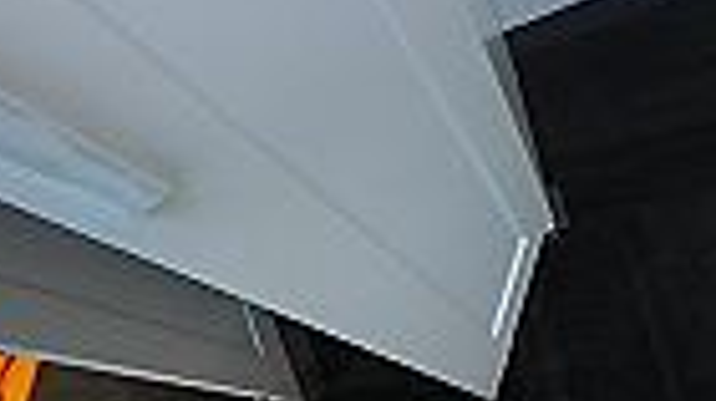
Measured from the camera, the spot at pixel <317, 12> is 35.5 cm away.
Comparing the spot at pixel <291, 281> and the spot at pixel <231, 114>, the more distant object is the spot at pixel <291, 281>.
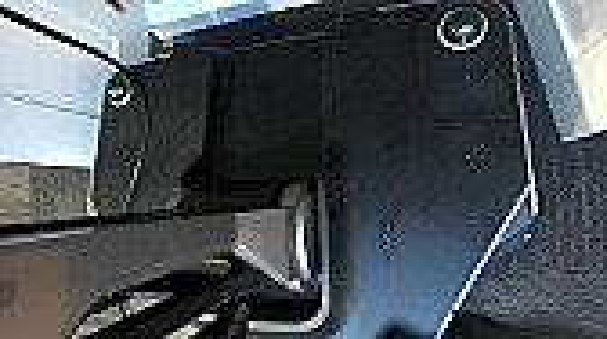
Measured from the camera, the spot at pixel <77, 261> is 13.5 cm away.
Comparing the spot at pixel <384, 207> and the spot at pixel <290, 214>, the more distant object is the spot at pixel <384, 207>.
